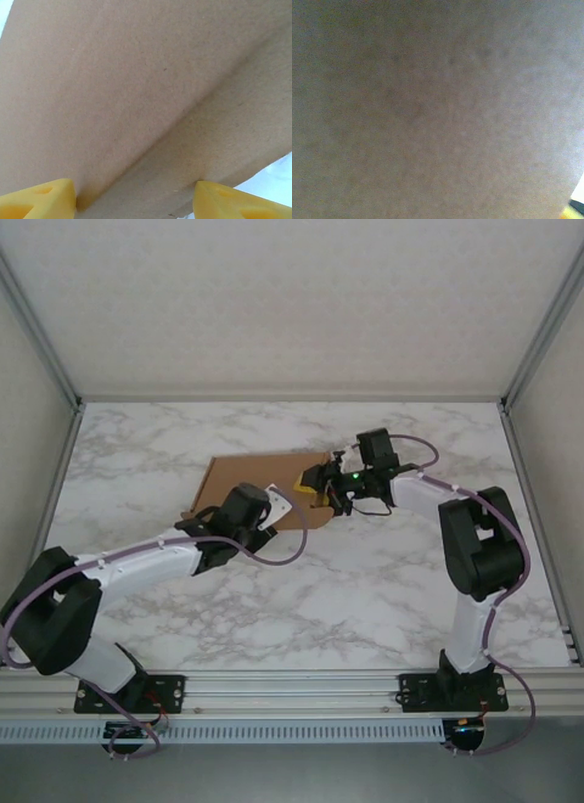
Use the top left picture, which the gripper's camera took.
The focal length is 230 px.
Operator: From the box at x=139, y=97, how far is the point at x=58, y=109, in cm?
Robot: 5.4 cm
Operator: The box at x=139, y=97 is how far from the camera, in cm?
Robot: 7.7 cm
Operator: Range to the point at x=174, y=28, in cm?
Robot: 6.9 cm
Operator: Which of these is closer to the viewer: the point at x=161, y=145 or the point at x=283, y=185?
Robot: the point at x=161, y=145
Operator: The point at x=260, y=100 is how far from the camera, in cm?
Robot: 6.9 cm
